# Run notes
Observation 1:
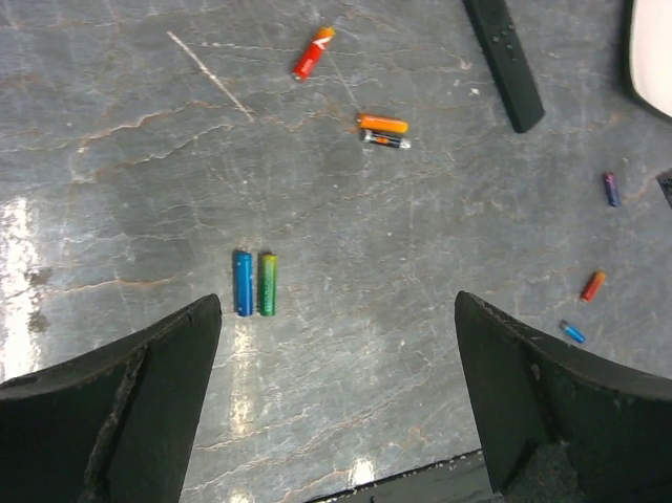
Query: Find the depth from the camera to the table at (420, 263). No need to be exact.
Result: 36 centimetres
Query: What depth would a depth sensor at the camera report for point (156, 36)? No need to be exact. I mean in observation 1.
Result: 24 centimetres
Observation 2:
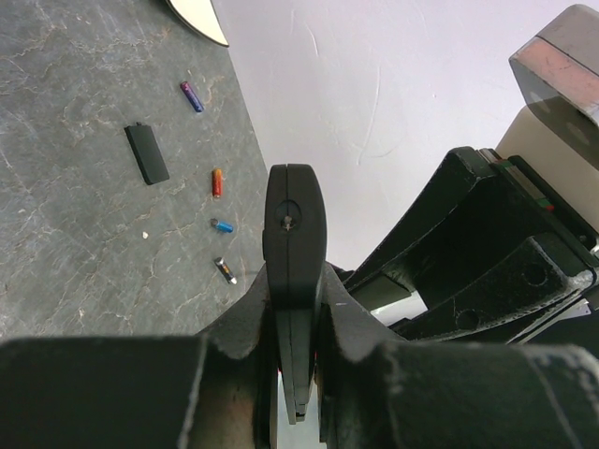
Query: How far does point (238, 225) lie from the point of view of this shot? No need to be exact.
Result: 54 centimetres
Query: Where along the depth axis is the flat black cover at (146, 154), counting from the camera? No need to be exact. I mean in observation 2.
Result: 35 centimetres
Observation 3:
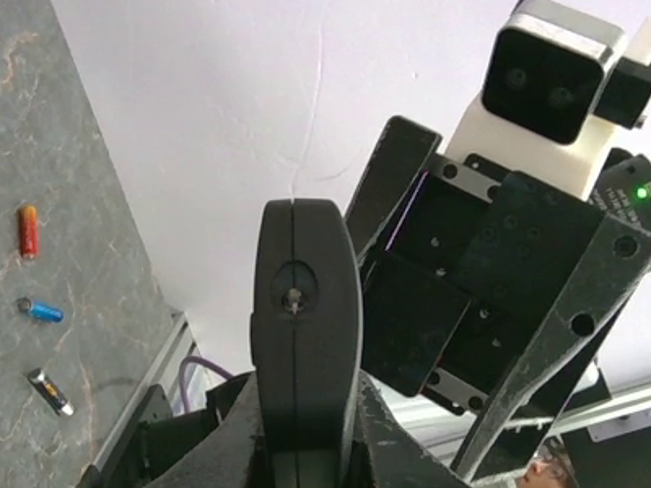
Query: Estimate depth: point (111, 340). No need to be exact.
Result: 56 centimetres
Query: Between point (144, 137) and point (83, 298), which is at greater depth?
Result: point (144, 137)
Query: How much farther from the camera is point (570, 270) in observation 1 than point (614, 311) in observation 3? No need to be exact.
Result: 25 centimetres
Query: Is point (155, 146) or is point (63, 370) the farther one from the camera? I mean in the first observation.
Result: point (155, 146)
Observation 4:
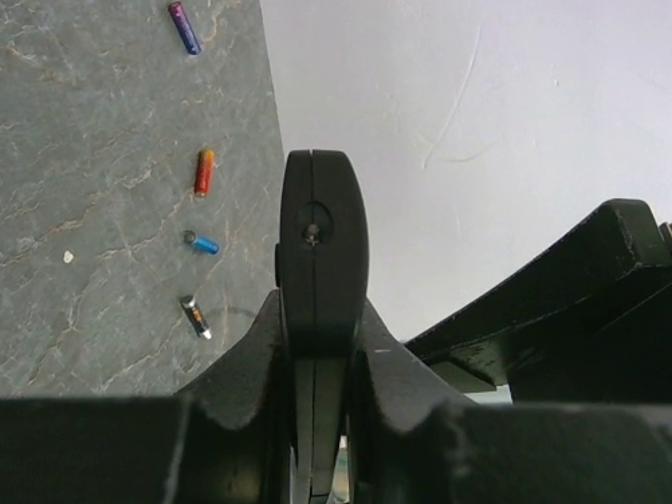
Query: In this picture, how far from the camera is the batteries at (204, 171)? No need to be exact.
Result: 43 centimetres
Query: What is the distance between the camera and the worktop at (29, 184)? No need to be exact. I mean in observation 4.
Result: 25 centimetres
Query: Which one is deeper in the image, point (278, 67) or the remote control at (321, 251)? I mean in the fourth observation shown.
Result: point (278, 67)
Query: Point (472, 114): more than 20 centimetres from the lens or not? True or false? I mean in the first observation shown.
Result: true
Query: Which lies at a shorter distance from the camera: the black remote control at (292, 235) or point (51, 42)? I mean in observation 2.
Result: the black remote control at (292, 235)
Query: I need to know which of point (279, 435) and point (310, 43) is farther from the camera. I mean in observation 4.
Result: point (310, 43)
